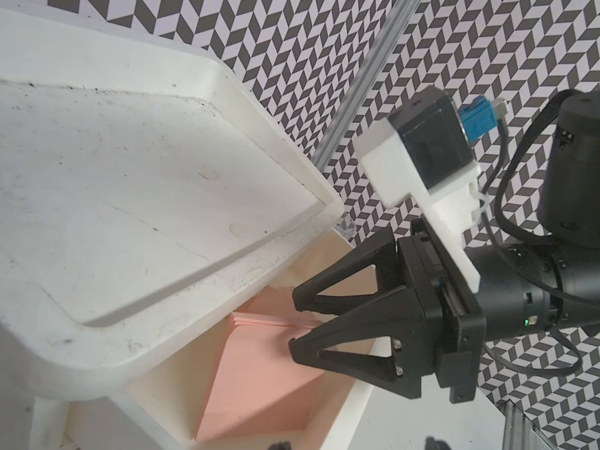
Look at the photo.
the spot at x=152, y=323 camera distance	14.3 centimetres.
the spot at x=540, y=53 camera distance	59.2 centimetres.
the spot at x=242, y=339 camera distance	20.4 centimetres.
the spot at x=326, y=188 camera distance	34.0 centimetres.
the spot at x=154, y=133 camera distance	27.2 centimetres.
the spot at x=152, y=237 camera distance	19.3 centimetres.
